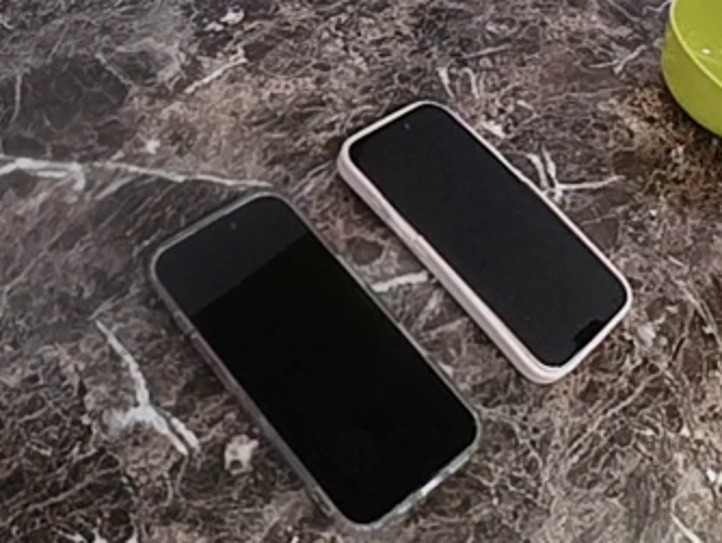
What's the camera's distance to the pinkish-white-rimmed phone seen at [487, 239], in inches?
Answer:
Maybe 13.5 in.
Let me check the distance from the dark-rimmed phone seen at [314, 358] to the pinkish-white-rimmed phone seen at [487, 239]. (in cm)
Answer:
Just about 10.2 cm.
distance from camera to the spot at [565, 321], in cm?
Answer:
Close to 32.9 cm.
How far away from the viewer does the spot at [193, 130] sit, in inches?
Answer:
Depth: 14.3 in.
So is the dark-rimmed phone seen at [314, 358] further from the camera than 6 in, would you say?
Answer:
Yes
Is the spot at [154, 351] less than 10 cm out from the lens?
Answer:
No
